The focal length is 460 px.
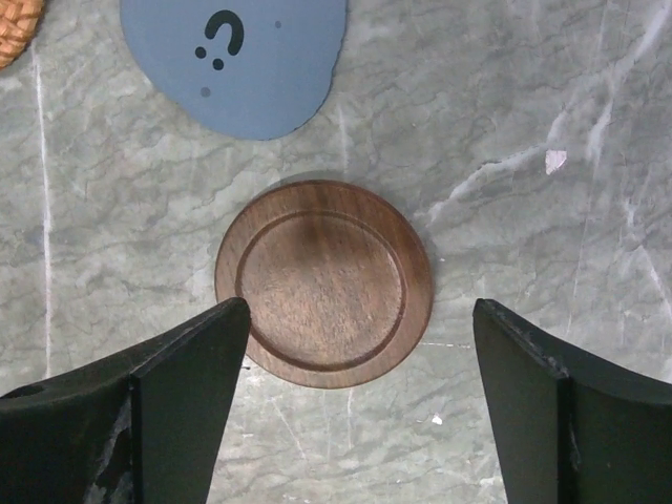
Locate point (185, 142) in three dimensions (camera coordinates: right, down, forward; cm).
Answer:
(-5.9, -4.3, 18.6)

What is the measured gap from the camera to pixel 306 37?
0.545 feet

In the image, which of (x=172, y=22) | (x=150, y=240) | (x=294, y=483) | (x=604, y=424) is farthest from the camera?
(x=294, y=483)

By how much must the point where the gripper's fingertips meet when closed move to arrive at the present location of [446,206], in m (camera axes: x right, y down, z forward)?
(0.036, -0.036, 0.027)

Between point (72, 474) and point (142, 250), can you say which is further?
point (142, 250)

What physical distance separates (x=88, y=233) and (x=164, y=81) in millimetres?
74

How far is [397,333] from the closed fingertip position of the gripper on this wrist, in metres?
0.05

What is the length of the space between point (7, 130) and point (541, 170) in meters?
0.21

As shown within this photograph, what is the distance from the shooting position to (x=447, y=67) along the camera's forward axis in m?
0.16

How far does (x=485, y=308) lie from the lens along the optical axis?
5.08 inches

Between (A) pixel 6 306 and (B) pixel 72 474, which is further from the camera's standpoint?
(A) pixel 6 306

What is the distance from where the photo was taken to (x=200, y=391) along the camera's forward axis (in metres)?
0.11

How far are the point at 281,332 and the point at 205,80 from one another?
10.5 cm

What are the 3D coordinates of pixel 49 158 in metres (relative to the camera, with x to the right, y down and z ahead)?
(-0.116, -0.039, 0.196)

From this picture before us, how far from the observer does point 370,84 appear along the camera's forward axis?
0.553ft

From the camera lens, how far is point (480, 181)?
0.17 meters

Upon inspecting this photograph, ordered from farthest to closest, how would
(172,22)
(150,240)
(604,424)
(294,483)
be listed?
(294,483) → (150,240) → (172,22) → (604,424)

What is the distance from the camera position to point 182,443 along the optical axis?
0.340ft

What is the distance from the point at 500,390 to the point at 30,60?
0.21 metres

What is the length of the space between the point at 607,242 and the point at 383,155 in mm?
95

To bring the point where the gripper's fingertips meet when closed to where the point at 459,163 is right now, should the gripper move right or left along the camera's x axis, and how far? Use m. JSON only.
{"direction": "right", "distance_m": 0.039}

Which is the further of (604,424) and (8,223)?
(8,223)

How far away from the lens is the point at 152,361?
0.311 ft

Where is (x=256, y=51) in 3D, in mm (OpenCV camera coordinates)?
(-29, -74, 170)

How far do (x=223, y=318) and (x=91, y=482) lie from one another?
59mm

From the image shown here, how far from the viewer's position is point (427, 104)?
167mm

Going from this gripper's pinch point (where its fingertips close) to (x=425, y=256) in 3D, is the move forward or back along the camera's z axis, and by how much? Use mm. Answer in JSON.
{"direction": "forward", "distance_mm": 29}
